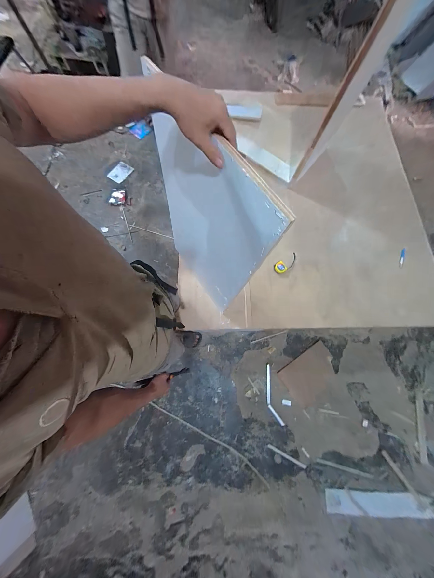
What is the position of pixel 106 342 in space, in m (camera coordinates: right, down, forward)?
(-0.153, 0.075, 0.261)

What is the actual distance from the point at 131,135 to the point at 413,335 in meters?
3.081

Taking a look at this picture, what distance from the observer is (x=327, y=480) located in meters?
1.305

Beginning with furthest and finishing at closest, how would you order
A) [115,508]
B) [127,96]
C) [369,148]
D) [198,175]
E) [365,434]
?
[369,148] > [365,434] > [115,508] > [198,175] > [127,96]

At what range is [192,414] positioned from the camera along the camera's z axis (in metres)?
1.238

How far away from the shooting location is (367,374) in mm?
1382

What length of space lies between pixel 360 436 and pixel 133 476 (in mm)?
1464

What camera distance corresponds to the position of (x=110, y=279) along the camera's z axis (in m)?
0.273

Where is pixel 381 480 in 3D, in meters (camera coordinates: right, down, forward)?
(1.074, 1.252, 1.224)

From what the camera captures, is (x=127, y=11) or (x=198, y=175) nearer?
(x=198, y=175)

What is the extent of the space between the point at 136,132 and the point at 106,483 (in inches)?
109.02

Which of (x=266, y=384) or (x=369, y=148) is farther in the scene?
(x=369, y=148)

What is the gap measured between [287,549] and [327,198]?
2.209 meters

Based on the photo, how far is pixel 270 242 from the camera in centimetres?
39.1

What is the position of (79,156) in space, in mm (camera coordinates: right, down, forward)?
(-1332, -1282, 1819)

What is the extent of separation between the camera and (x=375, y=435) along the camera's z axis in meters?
1.249

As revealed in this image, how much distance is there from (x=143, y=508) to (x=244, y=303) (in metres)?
1.289

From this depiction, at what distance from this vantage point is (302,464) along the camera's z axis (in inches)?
47.69

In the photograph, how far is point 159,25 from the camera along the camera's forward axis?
1.115 metres

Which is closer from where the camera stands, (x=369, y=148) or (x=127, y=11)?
(x=127, y=11)

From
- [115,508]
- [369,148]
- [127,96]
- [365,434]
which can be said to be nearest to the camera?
[127,96]

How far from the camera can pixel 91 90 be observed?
297 millimetres

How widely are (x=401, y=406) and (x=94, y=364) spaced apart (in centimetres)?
201.0
